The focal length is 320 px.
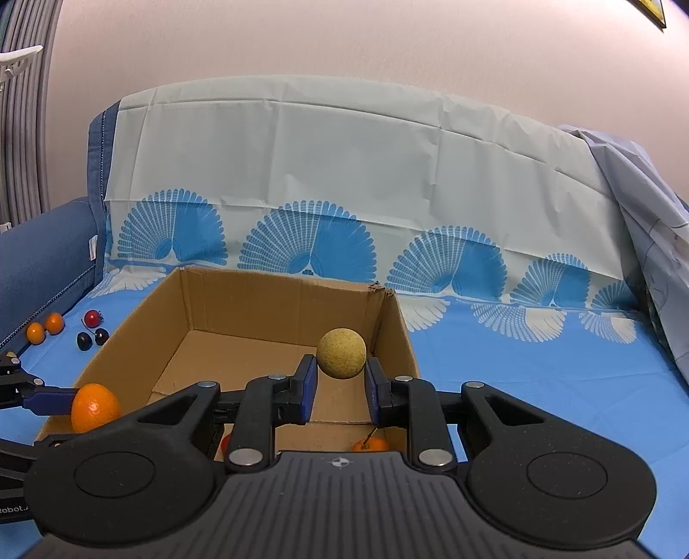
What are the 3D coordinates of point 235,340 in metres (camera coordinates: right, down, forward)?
(-0.151, 0.073, 0.437)

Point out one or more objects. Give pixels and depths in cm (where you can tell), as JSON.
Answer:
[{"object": "small orange", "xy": [370, 445]}, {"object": "held orange", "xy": [95, 406], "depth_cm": 13.6}, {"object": "round tan fruit", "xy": [341, 353], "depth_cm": 14.2}]

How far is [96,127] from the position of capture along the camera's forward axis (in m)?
0.523

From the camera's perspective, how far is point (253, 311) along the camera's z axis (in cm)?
42.4

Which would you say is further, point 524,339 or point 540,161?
point 540,161

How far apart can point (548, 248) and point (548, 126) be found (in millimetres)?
307

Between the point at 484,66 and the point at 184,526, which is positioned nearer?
the point at 184,526

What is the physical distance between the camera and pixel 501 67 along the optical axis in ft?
2.065

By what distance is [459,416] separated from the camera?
0.090 m

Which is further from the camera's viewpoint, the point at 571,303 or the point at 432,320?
the point at 571,303

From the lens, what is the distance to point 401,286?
2.192 ft

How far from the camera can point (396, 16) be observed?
22.98 inches

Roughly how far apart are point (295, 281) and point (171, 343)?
189 millimetres

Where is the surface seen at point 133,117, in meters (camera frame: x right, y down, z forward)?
(-0.472, -0.391, 0.540)

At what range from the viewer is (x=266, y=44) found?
0.612 metres

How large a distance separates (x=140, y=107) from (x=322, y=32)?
1.541 feet

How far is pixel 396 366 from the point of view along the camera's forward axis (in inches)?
12.69

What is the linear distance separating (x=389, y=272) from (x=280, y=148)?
335 mm
